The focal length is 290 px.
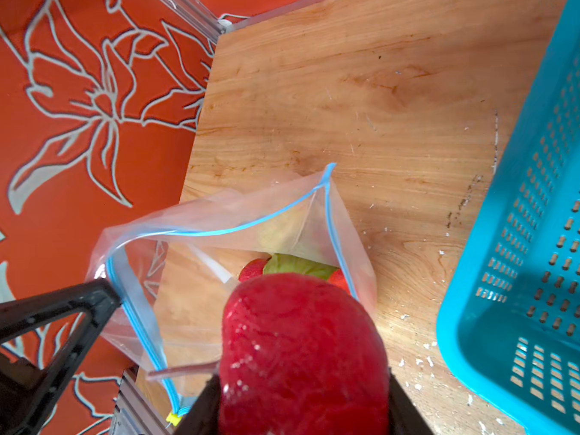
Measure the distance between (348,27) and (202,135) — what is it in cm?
34.4

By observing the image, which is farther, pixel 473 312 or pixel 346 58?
pixel 346 58

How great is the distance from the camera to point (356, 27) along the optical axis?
41.3cm

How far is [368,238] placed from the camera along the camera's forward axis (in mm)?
349

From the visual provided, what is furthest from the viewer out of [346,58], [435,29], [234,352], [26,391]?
[346,58]

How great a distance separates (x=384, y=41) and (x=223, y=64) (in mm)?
357

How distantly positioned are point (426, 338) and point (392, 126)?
23.2 centimetres

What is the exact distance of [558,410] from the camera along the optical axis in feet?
0.52

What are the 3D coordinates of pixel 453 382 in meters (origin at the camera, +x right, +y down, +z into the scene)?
(0.158, 0.149, 0.271)

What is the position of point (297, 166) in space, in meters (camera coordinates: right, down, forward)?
(0.012, -0.073, 0.439)

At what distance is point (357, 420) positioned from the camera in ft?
0.21

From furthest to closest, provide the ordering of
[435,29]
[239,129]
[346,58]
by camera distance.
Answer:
[239,129] → [346,58] → [435,29]

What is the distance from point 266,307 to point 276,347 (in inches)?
0.42

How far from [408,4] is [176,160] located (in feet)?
1.72

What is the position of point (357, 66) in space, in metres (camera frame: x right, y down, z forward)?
(0.096, -0.199, 0.400)

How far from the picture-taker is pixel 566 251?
0.23 meters

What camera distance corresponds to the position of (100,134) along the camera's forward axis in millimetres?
549

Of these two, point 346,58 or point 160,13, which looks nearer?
point 346,58

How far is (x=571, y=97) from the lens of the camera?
0.19 m

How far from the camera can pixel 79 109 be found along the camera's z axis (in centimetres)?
52.1

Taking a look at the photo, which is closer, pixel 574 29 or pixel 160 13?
pixel 574 29

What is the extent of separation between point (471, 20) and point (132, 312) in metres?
0.42

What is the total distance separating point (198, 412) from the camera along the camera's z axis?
6.9 cm
